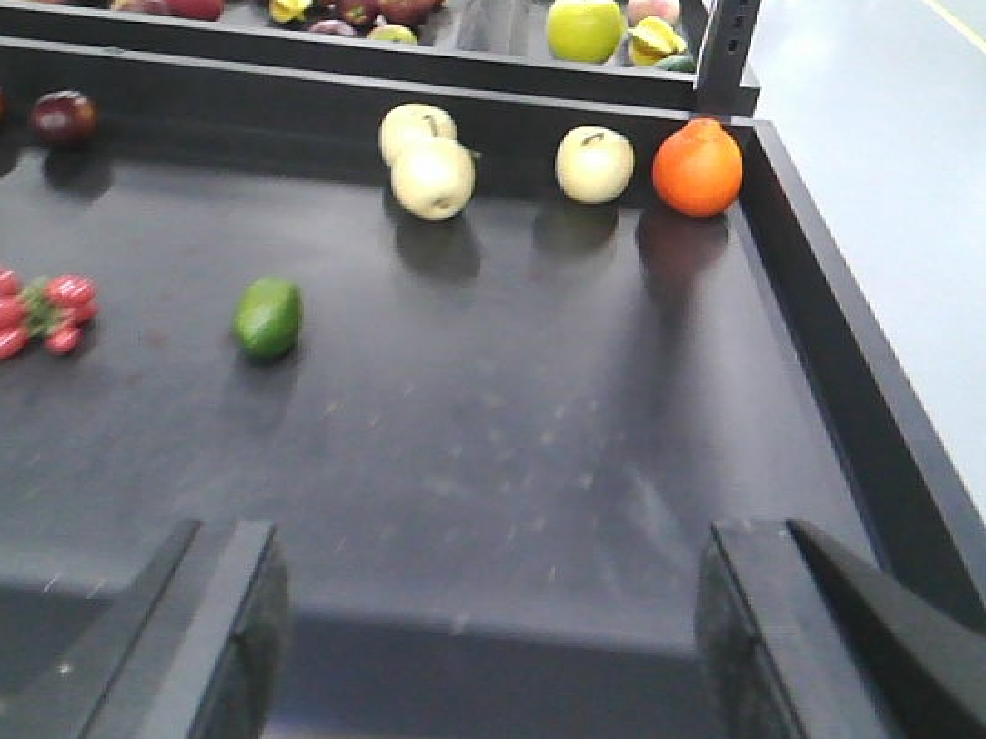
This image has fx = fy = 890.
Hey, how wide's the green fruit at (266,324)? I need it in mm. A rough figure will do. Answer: About 48 millimeters, judging by the image.
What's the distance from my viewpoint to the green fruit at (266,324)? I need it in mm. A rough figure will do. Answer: The green fruit at (266,324) sits about 670 millimeters away.
